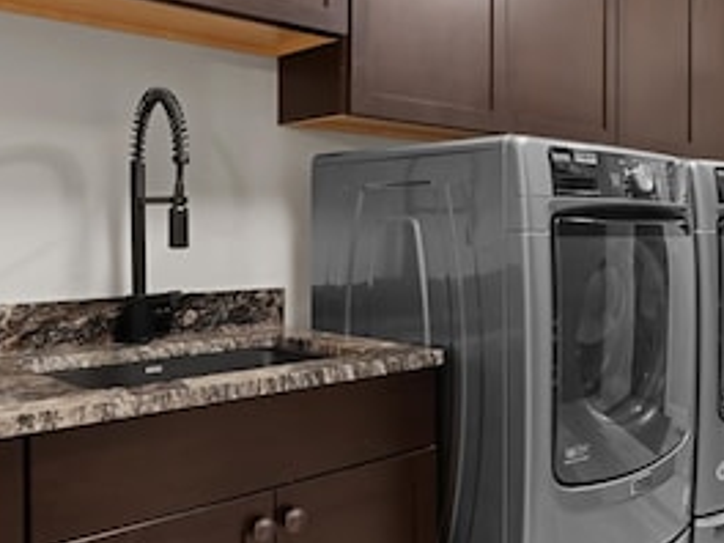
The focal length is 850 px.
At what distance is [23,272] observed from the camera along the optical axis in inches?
77.6

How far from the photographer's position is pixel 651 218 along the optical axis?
1962 mm

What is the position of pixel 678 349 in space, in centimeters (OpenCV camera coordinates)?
(80, 20, 207)

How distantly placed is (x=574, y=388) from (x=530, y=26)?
3.64 feet

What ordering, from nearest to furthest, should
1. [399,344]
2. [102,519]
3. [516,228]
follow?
[102,519] < [516,228] < [399,344]

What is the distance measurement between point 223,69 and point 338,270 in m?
0.59

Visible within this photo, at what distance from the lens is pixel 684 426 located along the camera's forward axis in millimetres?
2124

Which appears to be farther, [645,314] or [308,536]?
[645,314]

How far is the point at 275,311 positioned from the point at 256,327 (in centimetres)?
7

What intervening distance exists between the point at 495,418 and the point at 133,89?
44.6 inches

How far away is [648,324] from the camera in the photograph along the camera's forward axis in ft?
6.49

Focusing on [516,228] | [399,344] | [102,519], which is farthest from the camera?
[399,344]

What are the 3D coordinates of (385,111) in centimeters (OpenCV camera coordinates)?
(6, -39, 205)

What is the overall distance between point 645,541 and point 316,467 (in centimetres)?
87

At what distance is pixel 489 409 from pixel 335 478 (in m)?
0.34

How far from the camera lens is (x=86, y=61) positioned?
204 cm

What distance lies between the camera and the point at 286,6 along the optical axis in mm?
1863

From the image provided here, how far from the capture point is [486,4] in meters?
2.25

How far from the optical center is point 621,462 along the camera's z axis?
1.92m

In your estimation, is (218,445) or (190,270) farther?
(190,270)

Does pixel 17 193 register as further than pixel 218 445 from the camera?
Yes

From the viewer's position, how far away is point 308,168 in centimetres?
240

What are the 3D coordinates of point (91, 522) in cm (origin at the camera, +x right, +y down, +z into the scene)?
(-39, 37, 142)
